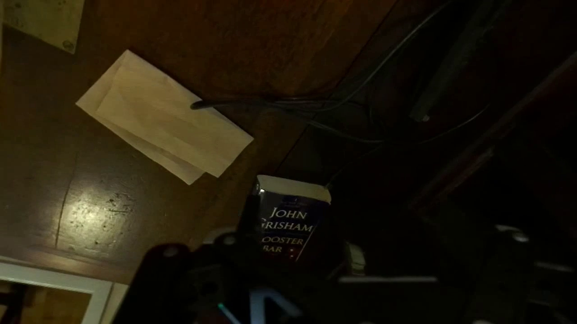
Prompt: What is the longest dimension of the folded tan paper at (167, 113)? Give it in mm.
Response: Approximately 182 mm.

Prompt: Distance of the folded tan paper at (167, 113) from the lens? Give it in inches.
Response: Approximately 15.6 in.

